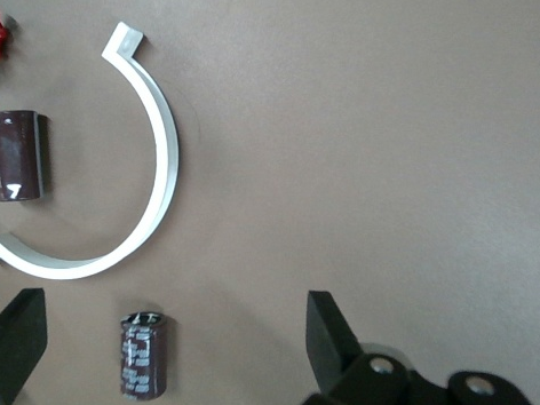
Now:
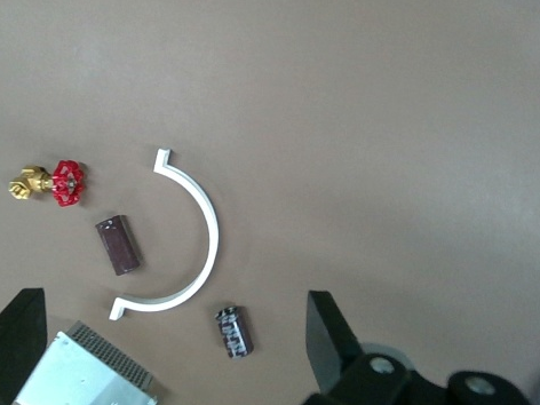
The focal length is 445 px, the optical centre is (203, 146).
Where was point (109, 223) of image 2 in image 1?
[10, 116]
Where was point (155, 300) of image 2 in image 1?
[45, 259]
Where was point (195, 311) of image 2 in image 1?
[99, 299]
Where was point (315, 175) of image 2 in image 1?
[363, 151]
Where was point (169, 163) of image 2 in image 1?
[136, 56]
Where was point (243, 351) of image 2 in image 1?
[143, 392]
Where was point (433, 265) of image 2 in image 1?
[520, 379]
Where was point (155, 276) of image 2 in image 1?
[60, 223]
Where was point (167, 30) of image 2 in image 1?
out of view
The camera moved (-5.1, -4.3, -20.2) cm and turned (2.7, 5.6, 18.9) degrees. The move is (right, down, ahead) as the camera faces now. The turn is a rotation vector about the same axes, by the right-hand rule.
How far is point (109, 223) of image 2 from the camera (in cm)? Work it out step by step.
Match in image 1: (10, 116)
Lens distortion: small
Without the rotation = (10, 116) rotated by (-2.7, -5.6, -18.9) degrees = (-39, 210)
Disparity in x = -39 - 109 = -148 px
Pixels from centre = -39 - 203 = -242 px
Depth = (focal length * move right - pixels from centre * move ahead) / disparity = (445 * (-5.1) - (-242) * (-20.2)) / (-148) = (-2269.5 - 4888.4) / (-148) = -7157.9 / (-148) = 48.4 cm
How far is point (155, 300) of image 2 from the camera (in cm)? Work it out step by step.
Match in image 1: (45, 259)
Lens distortion: small
Without the rotation = (45, 259) rotated by (-2.7, -5.6, -18.9) degrees = (44, 341)
Disparity in x = 44 - 155 = -111 px
Pixels from centre = 44 - 203 = -159 px
Depth = (focal length * move right - pixels from centre * move ahead) / disparity = (445 * (-5.1) - (-159) * (-20.2)) / (-111) = (-2269.5 - 3211.8) / (-111) = -5481.3 / (-111) = 49.4 cm
